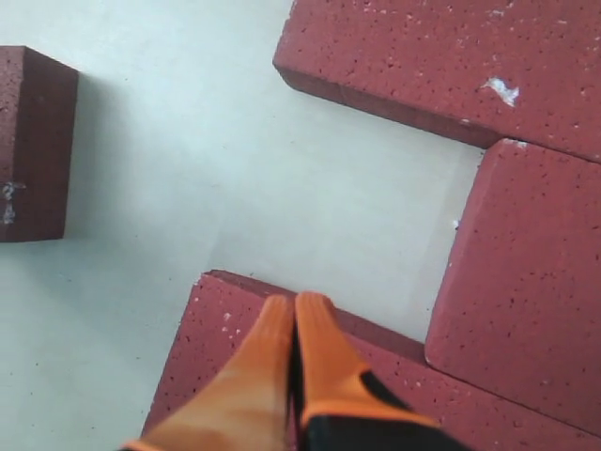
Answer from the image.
Q1. The gripper must shift which way to line up with the brick seen at x=38, y=86, left or right?
A1. left

Q2. Tell me how much farther the gripper must advance to line up with the brick seen at x=38, y=86. (Unit: inches) Roughly is fine. Number only.
A2. 8

